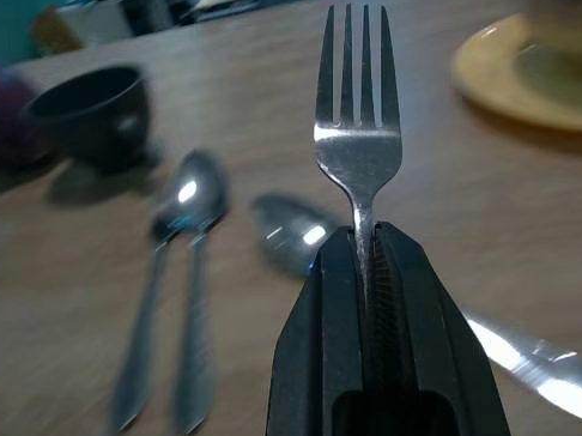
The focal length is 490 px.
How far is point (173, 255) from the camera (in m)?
0.253
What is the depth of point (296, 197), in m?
0.268
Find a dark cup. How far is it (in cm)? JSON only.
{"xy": [91, 115], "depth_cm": 30.7}
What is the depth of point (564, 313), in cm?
17.8
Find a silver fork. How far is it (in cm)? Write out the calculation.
Position in the image: (358, 153)
Edge pixels: (315, 152), (400, 152)
Apparent size = 400 - 315 = 85 px
Real size ≈ 2.2 cm
Distance from the camera = focal length · real size / apparent size = 490 · 2.2 / 85 = 12.7 cm
